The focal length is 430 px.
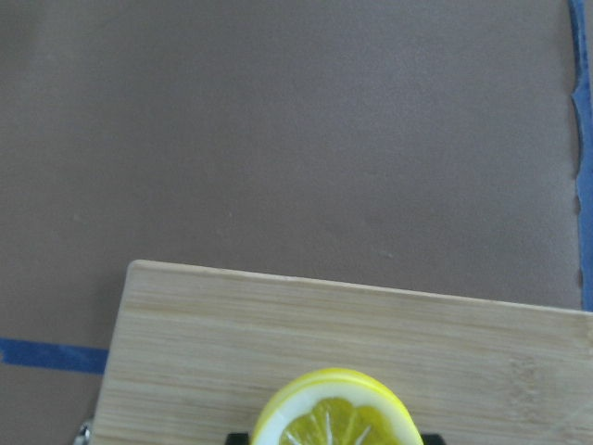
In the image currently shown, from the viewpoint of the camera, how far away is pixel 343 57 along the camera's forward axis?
8.48 inches

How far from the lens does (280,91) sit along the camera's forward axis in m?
0.211

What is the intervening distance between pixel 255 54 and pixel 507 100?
0.126 m

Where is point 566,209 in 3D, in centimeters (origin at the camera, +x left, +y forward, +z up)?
(-12.2, 19.5, 0.5)

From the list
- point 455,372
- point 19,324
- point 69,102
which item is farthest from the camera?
point 69,102

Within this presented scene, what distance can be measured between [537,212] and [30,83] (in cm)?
25.2

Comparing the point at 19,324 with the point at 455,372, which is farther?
the point at 19,324

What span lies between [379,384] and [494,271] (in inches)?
3.50

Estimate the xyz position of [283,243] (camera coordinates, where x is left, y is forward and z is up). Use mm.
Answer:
(7, 192, -10)

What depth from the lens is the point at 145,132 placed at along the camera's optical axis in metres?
0.207

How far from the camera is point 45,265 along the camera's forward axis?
0.191 meters

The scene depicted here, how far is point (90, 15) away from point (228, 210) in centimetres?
13.1

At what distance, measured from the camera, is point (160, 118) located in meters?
0.208

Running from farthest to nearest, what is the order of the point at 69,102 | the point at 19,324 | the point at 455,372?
the point at 69,102 → the point at 19,324 → the point at 455,372

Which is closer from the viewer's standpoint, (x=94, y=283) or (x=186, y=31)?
(x=94, y=283)

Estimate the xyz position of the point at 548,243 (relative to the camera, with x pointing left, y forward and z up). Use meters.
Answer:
(-0.112, 0.191, -0.010)

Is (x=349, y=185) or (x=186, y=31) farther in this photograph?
(x=186, y=31)

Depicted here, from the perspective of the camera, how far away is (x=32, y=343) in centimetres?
18.2

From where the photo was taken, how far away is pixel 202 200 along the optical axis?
0.198 m

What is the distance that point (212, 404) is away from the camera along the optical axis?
6.29 inches

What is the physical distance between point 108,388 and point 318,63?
17.2 centimetres

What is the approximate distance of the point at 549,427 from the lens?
0.515 feet

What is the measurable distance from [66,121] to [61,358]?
111 mm
